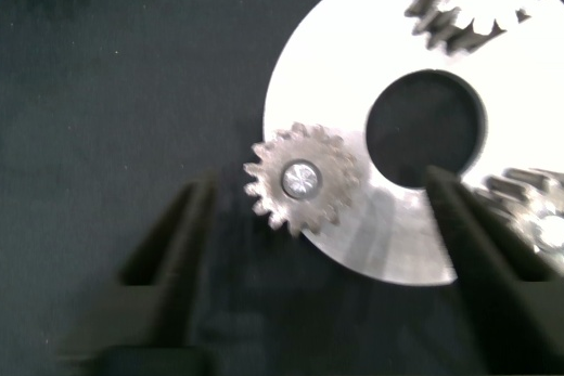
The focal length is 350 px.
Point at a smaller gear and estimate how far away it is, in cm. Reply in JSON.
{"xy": [305, 171], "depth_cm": 14.0}
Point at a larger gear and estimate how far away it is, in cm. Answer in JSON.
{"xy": [463, 21], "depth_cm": 12.3}
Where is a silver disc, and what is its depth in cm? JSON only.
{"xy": [353, 50], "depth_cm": 14.6}
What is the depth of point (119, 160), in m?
0.173
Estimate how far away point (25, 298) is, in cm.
19.3
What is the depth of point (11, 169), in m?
0.180
